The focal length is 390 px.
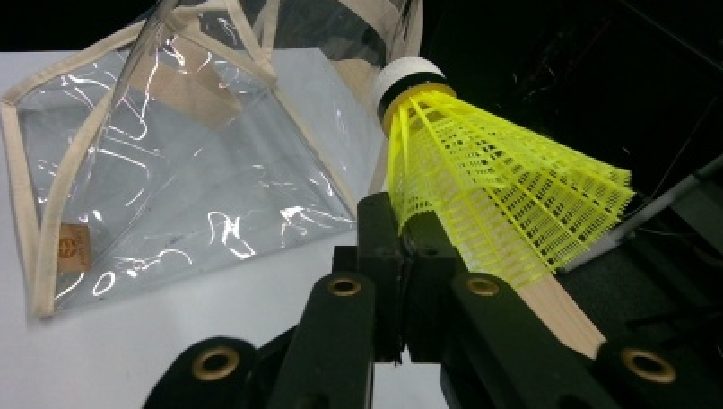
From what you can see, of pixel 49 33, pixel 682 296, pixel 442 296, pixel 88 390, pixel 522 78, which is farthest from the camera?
pixel 522 78

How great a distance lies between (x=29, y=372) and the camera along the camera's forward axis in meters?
0.223

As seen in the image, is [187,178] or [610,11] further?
[610,11]

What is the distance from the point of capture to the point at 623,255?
1.481m

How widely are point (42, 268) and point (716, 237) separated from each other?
64.27 inches

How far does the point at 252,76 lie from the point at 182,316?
0.184 metres

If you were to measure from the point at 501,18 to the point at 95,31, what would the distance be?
1.295 meters

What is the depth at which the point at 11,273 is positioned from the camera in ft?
0.826

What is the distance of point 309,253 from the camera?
1.081ft

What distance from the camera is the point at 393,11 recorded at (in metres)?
0.251

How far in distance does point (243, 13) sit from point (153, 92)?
0.109 meters

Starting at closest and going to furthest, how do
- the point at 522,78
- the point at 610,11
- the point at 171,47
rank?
the point at 171,47 → the point at 610,11 → the point at 522,78

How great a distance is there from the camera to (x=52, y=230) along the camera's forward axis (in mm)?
241

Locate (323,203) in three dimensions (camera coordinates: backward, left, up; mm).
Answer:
(-368, 35, 1)

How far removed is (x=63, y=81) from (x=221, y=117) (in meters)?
0.144

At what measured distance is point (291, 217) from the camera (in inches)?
13.64

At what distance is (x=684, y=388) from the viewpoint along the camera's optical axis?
0.051m

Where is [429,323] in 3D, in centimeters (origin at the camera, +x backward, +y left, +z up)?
(-7.9, -1.4, -2.4)

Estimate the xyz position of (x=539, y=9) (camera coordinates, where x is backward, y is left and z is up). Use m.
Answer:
(-1.404, -0.643, 0.706)

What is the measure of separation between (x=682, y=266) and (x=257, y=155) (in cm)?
182.2

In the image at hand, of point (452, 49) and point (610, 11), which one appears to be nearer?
point (610, 11)

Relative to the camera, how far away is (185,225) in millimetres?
310

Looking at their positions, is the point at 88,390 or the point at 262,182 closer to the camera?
the point at 88,390
